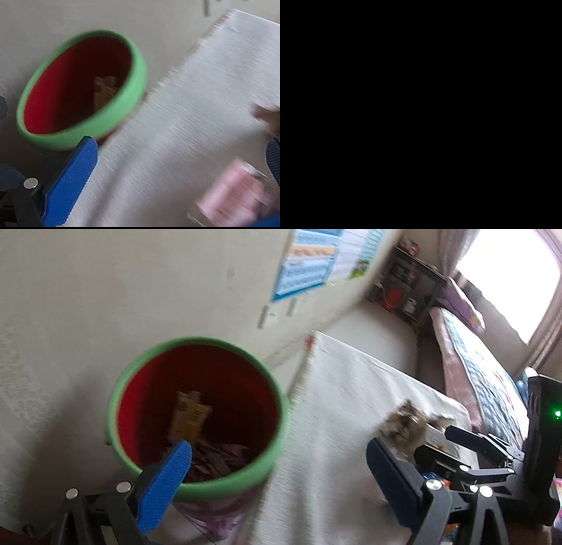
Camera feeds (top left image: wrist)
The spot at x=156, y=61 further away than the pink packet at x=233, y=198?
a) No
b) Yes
b)
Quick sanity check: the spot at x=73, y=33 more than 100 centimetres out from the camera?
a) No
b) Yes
a)
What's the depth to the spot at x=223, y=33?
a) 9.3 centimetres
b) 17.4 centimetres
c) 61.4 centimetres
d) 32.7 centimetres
d)
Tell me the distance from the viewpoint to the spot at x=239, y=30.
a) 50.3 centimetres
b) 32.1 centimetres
b)
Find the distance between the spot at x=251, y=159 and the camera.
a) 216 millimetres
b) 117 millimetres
a)
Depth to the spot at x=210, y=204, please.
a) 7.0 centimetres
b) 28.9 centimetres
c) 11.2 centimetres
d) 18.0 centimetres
d)
